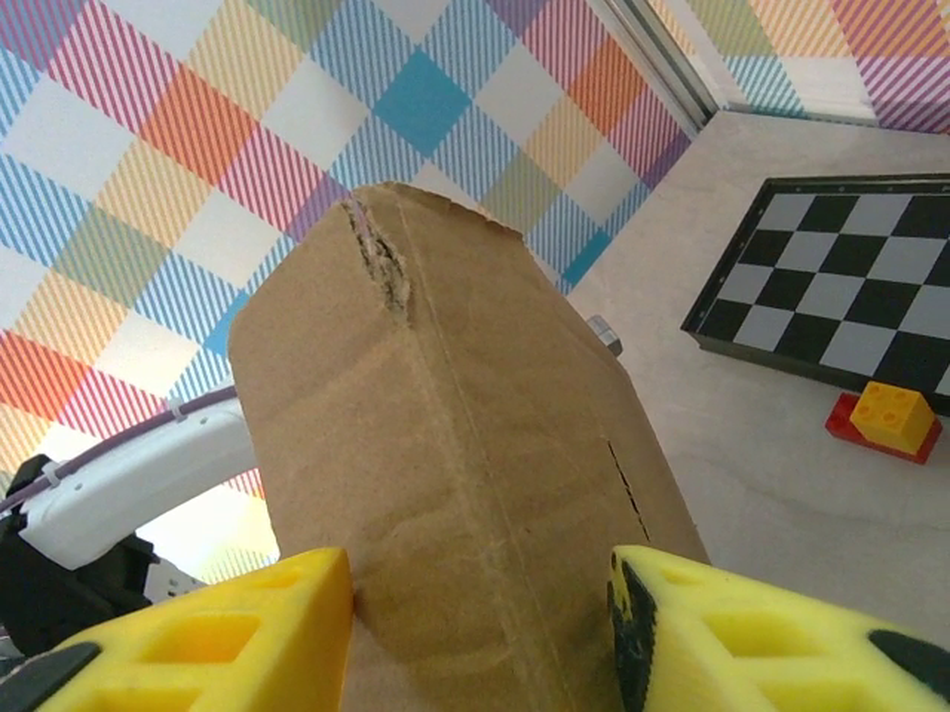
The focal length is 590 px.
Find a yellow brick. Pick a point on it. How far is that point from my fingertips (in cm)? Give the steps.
Where the fingertips would meet: pixel (477, 577), depth ≈ 9.3 cm
Yellow brick: pixel (892, 416), depth ≈ 38.5 cm
Ahead = object depth - fingertip depth = 38.5 - 9.3 = 29.2 cm
Right of the fingertips ≈ 28.1 cm
Down from the fingertips ≈ 0.4 cm
Straight-line distance = √(ahead² + right² + down²) = √(29.2² + 28.1² + 0.4²) = 40.5 cm
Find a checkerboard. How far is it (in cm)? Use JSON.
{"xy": [829, 282], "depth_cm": 48.2}
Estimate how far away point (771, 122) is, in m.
0.673
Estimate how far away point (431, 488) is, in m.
0.095
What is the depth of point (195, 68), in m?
0.588
